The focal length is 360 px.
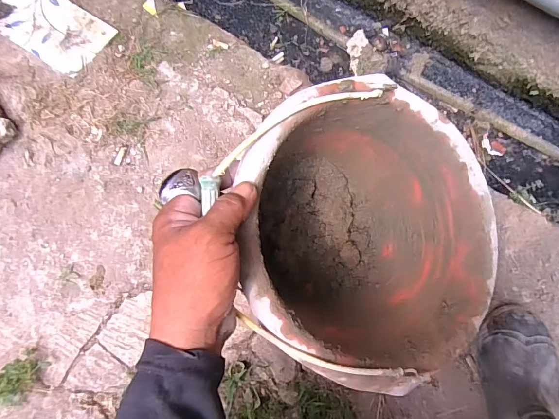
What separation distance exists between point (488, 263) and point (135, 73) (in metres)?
0.566

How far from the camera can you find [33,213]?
1.735 feet

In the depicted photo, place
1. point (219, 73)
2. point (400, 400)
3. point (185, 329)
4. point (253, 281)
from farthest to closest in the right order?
point (219, 73), point (400, 400), point (253, 281), point (185, 329)

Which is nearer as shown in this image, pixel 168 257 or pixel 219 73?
pixel 168 257

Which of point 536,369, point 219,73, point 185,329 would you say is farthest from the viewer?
point 219,73

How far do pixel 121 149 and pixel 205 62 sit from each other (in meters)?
0.200

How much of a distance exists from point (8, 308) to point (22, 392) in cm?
11.7

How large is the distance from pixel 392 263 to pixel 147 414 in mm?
358

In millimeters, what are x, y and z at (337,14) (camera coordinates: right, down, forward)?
(121, -411, 735)

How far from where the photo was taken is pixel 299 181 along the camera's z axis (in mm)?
477

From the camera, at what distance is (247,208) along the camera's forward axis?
265mm

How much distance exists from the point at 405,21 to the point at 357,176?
0.392m

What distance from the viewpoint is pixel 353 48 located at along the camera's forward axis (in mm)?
701

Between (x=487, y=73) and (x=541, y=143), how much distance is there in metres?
0.168

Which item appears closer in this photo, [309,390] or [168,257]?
[168,257]

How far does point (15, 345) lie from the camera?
518mm

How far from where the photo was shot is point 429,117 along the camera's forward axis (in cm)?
37.2

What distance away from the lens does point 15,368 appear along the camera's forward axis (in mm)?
478

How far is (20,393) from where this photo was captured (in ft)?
1.622

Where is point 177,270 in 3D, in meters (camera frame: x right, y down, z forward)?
(-0.064, 0.038, 0.227)

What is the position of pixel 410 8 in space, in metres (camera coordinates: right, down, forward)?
(0.241, -0.372, 0.647)

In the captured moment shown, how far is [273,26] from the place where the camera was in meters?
0.733

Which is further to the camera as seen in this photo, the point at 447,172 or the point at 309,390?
the point at 309,390
